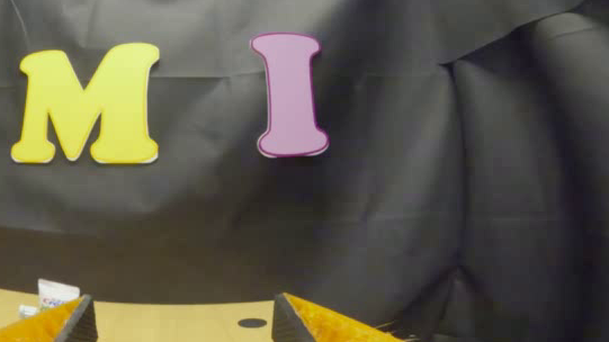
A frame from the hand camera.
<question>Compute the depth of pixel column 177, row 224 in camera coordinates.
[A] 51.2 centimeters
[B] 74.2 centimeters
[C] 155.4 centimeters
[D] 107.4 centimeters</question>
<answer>B</answer>
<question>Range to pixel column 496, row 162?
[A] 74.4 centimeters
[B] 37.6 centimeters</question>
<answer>A</answer>
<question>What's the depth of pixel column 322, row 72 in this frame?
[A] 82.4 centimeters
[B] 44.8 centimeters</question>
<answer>A</answer>
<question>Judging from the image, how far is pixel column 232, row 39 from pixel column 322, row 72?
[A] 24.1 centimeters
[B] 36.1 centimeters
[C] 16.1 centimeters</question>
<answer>A</answer>
